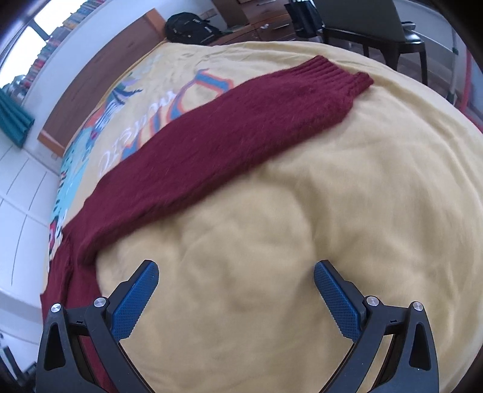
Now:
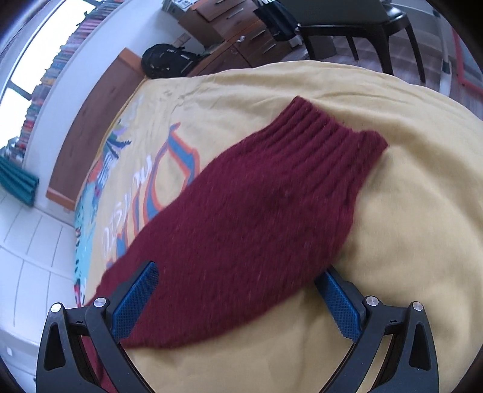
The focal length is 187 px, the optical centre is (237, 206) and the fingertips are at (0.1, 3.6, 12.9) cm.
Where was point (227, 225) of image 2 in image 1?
[266, 101]
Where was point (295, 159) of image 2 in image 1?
[315, 79]
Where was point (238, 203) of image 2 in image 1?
[274, 91]
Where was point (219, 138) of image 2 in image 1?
[252, 73]
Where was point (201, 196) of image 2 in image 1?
[240, 94]
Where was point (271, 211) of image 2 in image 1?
[300, 95]
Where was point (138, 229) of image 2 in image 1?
[157, 130]
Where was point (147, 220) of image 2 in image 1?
[171, 120]
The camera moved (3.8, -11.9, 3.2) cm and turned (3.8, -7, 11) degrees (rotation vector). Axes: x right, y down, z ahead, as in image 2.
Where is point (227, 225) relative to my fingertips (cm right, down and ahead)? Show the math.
Same point in image 1: (266, 101)
Lens distortion: too large to triangulate
Estimated depth ~ 14.8 cm
Right of the camera = (x - centre x) * depth / focal length = (227 - 237) * 14.8 / 187 = -0.8 cm
Down from the camera = (y - centre y) * depth / focal length = (225 - 206) * 14.8 / 187 = 1.5 cm
Offset = (right, down, depth) - fingertips = (-0.8, 1.5, 14.8) - (0.1, 3.6, 12.9) = (-0.9, -2.1, 1.9) cm
Is that point where the fingertips would close? no
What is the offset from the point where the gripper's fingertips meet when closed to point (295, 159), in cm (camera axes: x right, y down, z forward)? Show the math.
Same point in image 1: (315, 79)
Lens distortion: too large to triangulate
Estimated depth ~ 13.4 cm
Right of the camera ~ 4.4 cm
Down from the camera ~ -3.6 cm
Offset = (right, down, depth) - fingertips = (4.4, -3.6, 13.4) - (0.1, 3.6, 12.9) = (4.3, -7.2, 0.5) cm
Is that point where the fingertips would close? no
